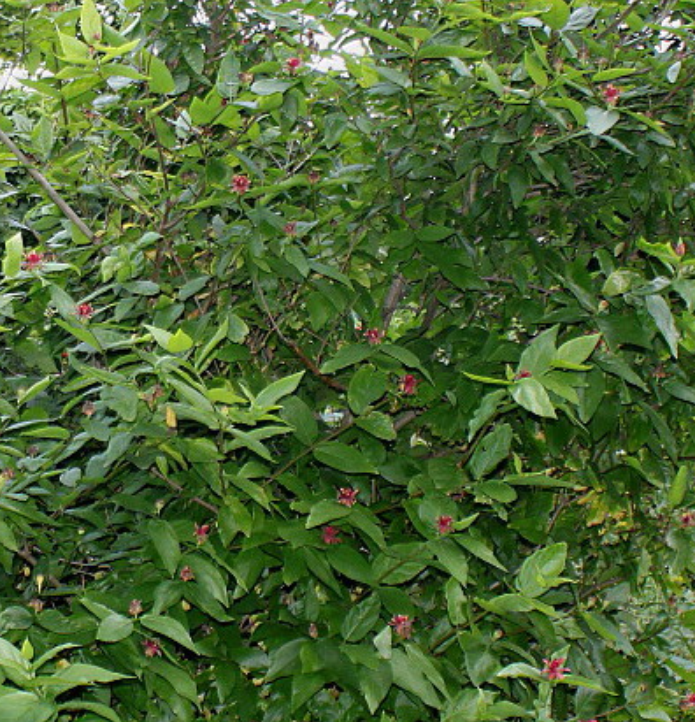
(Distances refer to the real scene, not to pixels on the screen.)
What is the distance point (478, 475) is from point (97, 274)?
1246 millimetres

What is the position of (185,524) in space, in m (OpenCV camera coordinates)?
(-0.35, 0.36, 2.75)

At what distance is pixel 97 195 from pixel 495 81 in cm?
117

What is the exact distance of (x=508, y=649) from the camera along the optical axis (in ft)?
9.91

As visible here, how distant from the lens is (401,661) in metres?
2.70

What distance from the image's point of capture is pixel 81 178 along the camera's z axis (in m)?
3.40

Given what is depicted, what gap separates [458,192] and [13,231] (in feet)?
4.64

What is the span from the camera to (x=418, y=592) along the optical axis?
3067 millimetres

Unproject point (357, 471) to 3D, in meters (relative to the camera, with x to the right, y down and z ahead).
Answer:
(0.02, 0.25, 2.81)

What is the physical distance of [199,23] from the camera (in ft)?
10.9

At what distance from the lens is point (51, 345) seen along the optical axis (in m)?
3.07

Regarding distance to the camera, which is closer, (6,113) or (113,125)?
(113,125)

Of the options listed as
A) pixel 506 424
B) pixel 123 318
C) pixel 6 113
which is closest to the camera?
pixel 506 424

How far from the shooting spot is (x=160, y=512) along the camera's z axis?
9.41 ft

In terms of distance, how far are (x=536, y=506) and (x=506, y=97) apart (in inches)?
39.5

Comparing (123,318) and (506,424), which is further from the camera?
(123,318)

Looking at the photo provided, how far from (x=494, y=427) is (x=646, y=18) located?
3.58 ft

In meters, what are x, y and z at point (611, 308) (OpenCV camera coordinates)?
(0.62, -0.12, 3.02)

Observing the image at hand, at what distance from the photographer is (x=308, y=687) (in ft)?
8.99

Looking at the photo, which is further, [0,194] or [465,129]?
[0,194]

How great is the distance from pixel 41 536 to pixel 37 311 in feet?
1.88

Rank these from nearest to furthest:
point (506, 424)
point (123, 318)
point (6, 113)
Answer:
point (506, 424) → point (123, 318) → point (6, 113)

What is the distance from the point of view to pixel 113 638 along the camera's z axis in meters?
2.26
